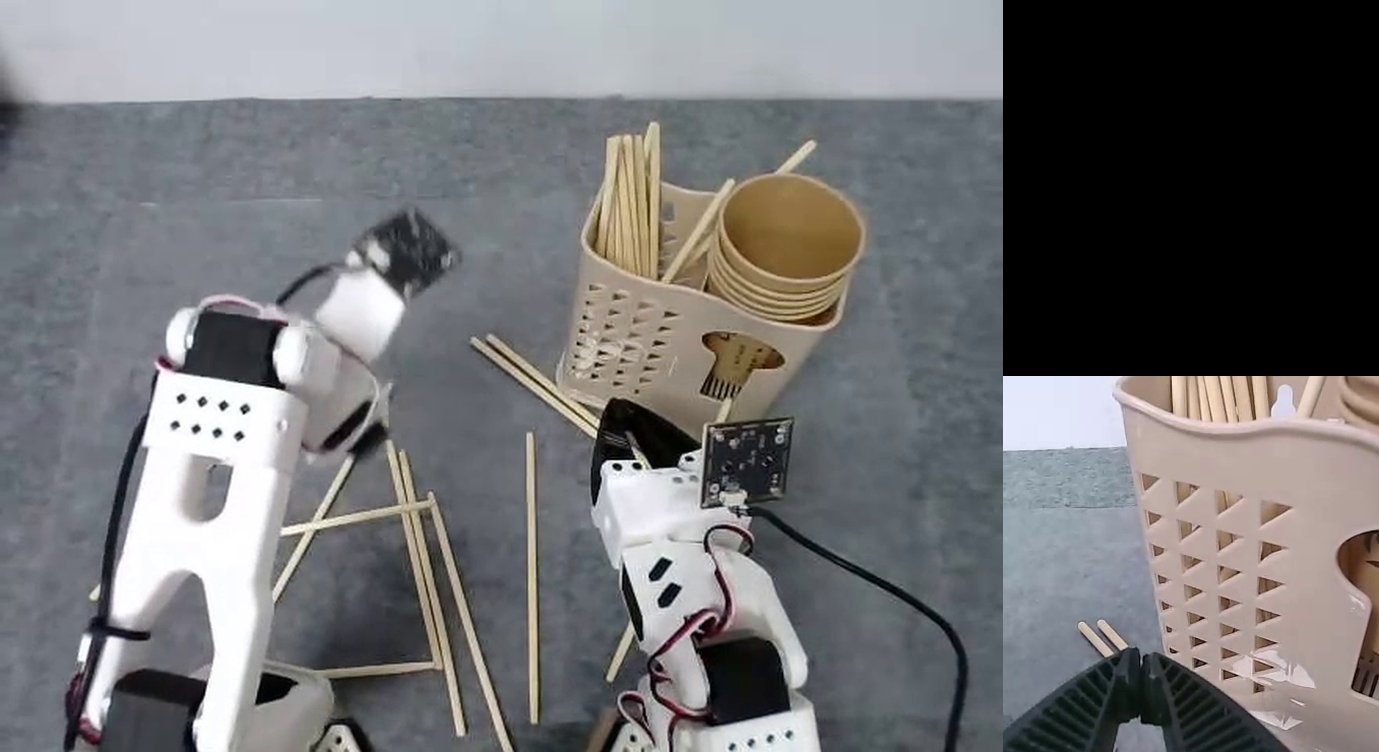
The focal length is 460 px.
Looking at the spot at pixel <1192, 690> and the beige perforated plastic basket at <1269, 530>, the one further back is the beige perforated plastic basket at <1269, 530>.
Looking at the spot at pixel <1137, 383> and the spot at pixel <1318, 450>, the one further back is the spot at pixel <1137, 383>.
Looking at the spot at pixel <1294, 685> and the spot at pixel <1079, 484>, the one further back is the spot at pixel <1079, 484>.
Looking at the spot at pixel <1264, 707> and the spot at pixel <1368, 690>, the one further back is the spot at pixel <1264, 707>.
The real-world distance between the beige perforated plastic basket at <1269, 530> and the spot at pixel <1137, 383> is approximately 2.7 in.
